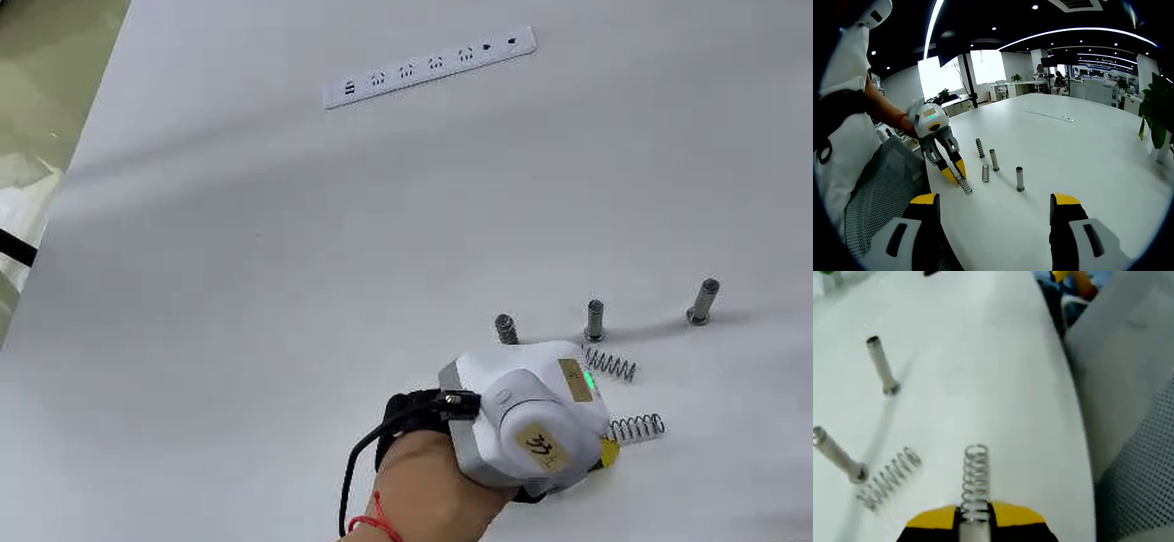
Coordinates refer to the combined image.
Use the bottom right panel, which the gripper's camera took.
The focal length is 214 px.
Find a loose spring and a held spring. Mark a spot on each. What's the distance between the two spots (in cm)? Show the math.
Loose spring: pixel (888, 479), depth ≈ 14.1 cm
Held spring: pixel (975, 466), depth ≈ 14.6 cm
Offset across the image ≈ 6.3 cm
Depth offset = 14.6 - 14.1 = 0.5 cm
Distance = √(offset across the image² + depth offset²) = √(6.3² + 0.5²) = 6.3 cm
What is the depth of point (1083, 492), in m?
0.129
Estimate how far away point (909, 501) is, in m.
0.131
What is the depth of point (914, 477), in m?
0.142
